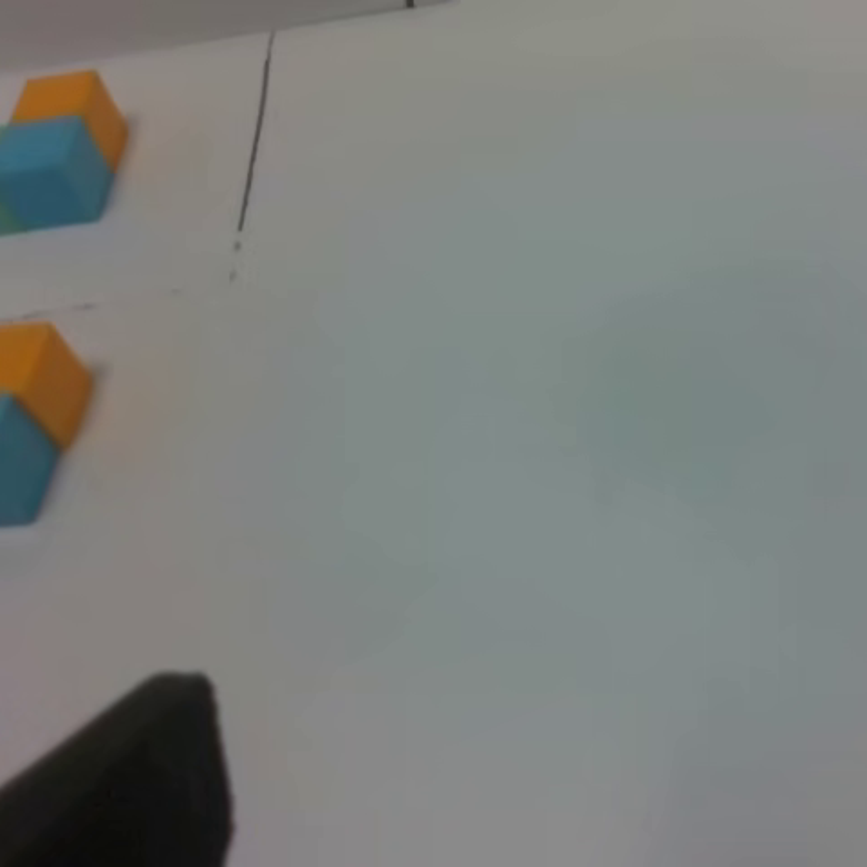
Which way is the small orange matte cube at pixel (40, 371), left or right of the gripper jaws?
left

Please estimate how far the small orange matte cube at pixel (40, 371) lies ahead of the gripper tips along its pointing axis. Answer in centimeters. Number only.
30.5

